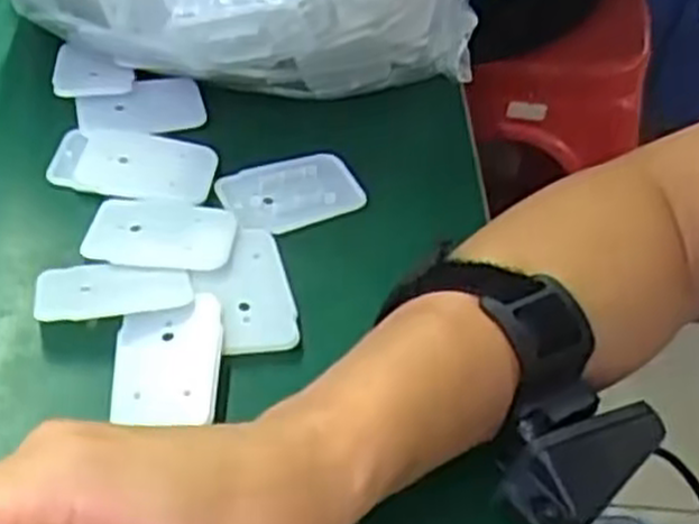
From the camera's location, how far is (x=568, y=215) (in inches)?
14.79

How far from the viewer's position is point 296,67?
45.2 centimetres

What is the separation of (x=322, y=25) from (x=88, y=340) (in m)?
0.181

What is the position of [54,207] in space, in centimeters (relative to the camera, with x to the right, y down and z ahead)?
(-14.7, -2.7, 41.8)

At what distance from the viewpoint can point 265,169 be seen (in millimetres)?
444

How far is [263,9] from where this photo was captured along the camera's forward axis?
15.38 inches

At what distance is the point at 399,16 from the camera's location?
444mm

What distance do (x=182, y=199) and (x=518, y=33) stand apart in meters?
0.616

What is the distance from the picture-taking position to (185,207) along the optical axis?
41.8 cm

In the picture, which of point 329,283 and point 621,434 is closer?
point 621,434

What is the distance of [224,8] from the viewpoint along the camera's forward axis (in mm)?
394

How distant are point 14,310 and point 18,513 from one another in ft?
0.596

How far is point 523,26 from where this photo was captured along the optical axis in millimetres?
941

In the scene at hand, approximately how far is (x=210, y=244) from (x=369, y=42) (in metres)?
0.135

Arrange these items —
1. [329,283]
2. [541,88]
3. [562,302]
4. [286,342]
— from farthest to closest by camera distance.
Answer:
1. [541,88]
2. [329,283]
3. [286,342]
4. [562,302]

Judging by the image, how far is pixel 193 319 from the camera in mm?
368

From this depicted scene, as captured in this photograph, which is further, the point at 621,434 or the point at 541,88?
the point at 541,88

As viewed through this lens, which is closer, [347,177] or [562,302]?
[562,302]

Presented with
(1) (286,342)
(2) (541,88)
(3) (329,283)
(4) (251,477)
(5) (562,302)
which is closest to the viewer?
(4) (251,477)

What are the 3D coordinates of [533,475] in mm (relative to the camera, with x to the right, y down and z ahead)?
(59, 71, 314)

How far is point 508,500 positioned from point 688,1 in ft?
4.326

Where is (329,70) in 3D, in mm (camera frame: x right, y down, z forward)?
(-11, -100, 458)
